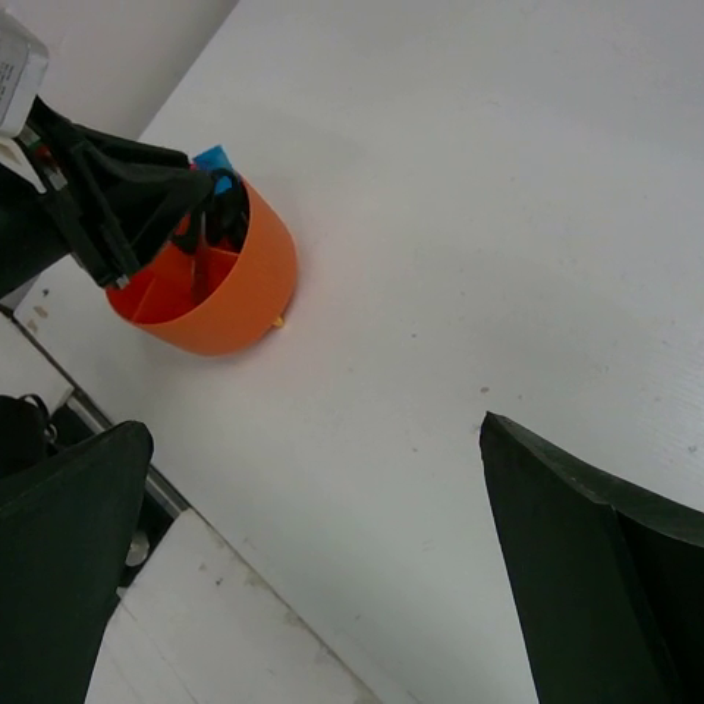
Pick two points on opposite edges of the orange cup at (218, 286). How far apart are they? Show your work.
Physical size: about 13.2 cm
Opposite edges: (156, 335), (288, 233)
Size in the image = sqrt((288 - 156)^2 + (335 - 233)^2) = 167 px
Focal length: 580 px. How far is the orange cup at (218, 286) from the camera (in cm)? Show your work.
Distance from the camera = focal length * physical size / size in the image = 580 * 13.2 / 167 = 45.8 cm
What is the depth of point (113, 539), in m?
0.125
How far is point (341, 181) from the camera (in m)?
0.529
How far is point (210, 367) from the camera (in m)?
0.521
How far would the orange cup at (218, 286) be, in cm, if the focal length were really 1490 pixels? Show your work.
Distance from the camera = focal length * physical size / size in the image = 1490 * 13.2 / 167 = 117.8 cm
